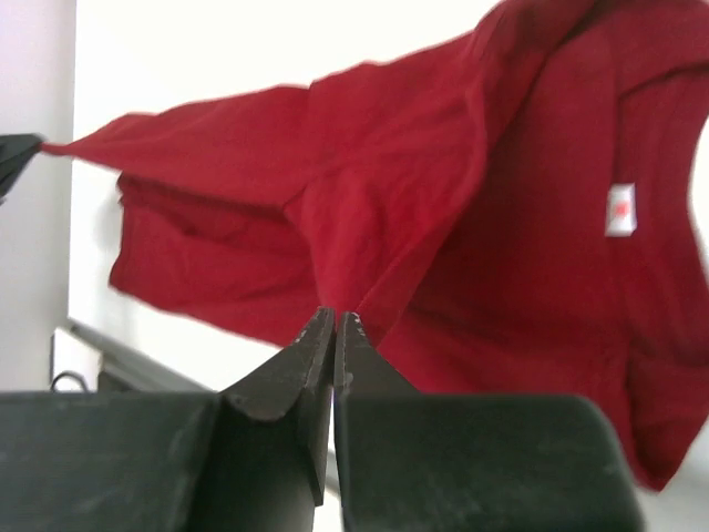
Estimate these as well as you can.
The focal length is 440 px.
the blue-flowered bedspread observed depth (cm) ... blue-flowered bedspread not visible
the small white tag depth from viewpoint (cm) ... 23
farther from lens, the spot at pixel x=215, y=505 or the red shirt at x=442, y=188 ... red shirt at x=442, y=188
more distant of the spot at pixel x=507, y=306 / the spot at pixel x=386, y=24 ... spot at pixel x=386, y=24
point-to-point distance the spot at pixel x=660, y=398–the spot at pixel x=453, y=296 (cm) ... 13
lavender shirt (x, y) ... no lavender shirt in view
